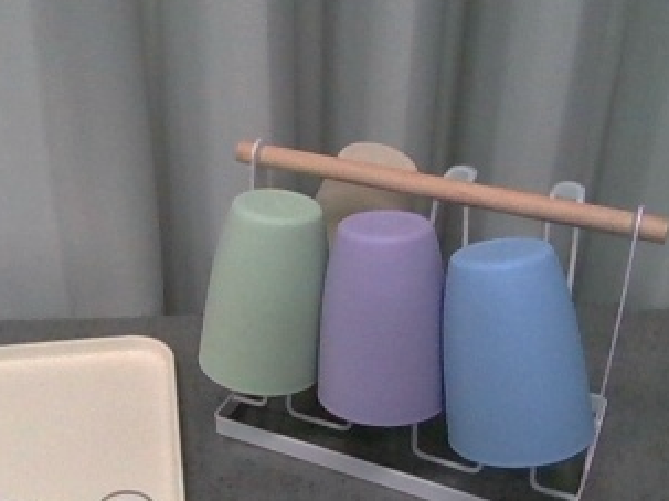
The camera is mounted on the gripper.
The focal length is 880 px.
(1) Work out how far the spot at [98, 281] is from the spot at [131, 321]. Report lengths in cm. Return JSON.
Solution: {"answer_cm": 4.2}
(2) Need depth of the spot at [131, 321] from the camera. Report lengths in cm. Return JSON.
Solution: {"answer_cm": 70.1}
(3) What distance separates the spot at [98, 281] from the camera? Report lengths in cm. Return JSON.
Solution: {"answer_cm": 69.2}
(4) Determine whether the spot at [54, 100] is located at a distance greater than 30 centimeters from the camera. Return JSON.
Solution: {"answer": true}
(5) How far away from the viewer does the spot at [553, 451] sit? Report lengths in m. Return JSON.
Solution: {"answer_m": 0.458}
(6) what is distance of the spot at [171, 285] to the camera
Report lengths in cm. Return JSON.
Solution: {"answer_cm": 72.8}
